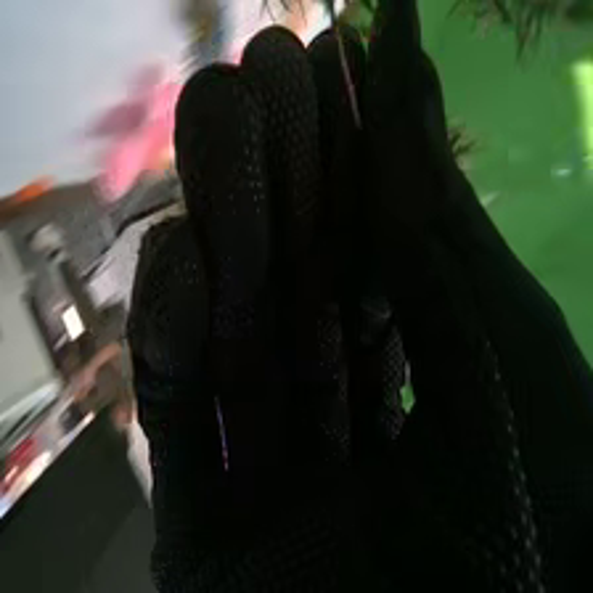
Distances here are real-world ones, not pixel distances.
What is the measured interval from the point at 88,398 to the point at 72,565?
6.902ft

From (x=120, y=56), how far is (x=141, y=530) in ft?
2.393

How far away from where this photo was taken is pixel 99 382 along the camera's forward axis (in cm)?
228.5

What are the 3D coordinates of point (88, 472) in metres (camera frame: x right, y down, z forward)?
(-0.470, 0.223, 0.661)

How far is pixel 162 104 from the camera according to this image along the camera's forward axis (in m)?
0.235

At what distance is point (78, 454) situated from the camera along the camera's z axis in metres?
0.656

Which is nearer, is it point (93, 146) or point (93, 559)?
point (93, 146)

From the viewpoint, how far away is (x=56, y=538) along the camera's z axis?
582 mm

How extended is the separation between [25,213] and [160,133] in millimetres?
94

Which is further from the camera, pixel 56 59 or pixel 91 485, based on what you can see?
pixel 91 485

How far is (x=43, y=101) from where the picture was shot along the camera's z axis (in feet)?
0.538

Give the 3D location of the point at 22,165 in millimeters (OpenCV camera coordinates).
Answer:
(-168, -44, 180)

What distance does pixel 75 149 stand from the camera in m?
0.204

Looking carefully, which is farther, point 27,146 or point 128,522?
point 128,522

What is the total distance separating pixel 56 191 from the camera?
21.5 centimetres

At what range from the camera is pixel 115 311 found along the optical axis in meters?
2.352

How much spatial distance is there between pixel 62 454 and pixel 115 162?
602mm

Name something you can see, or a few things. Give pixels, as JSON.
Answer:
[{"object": "thin stem", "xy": [348, 80]}]
